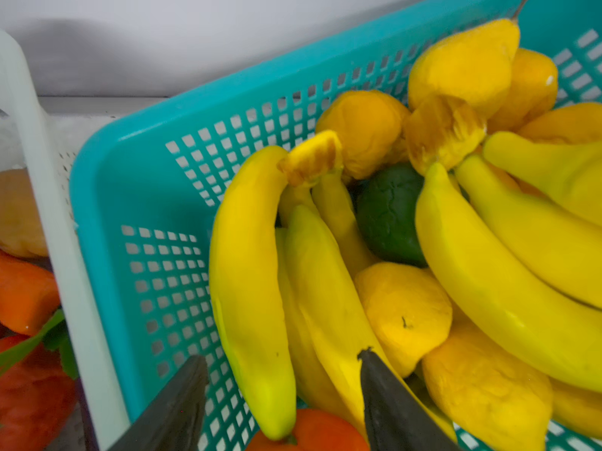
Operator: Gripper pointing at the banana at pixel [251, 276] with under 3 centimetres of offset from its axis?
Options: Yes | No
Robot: Yes
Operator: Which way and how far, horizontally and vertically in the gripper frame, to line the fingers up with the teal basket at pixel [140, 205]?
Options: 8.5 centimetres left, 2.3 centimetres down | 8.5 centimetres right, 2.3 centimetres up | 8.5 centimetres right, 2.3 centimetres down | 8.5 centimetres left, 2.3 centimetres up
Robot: 8.5 centimetres left, 2.3 centimetres up
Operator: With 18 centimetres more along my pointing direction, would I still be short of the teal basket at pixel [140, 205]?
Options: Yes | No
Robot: No
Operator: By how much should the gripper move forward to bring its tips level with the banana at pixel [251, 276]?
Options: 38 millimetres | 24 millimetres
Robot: 38 millimetres
